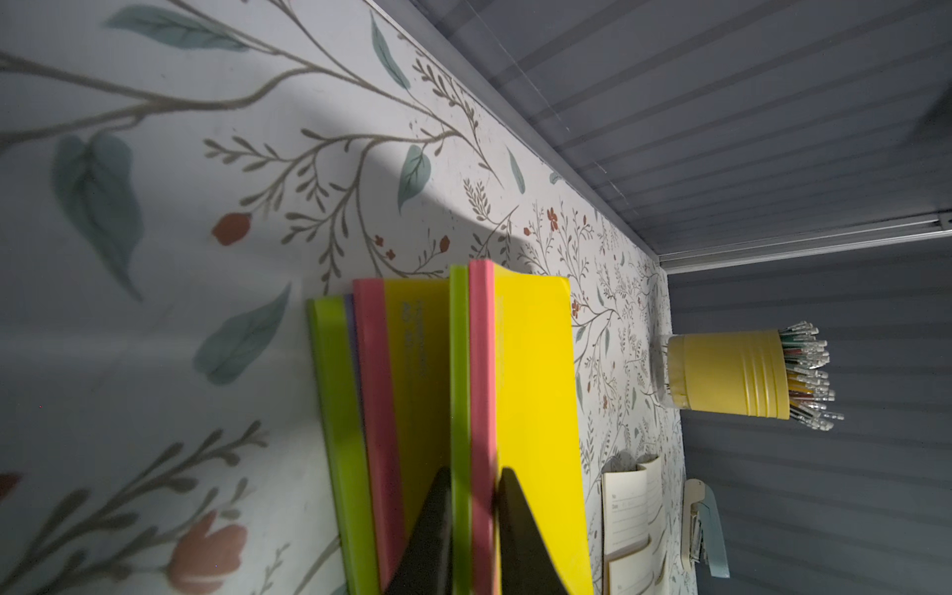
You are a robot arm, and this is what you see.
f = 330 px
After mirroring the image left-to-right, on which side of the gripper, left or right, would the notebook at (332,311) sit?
right

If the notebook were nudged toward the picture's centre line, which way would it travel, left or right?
right

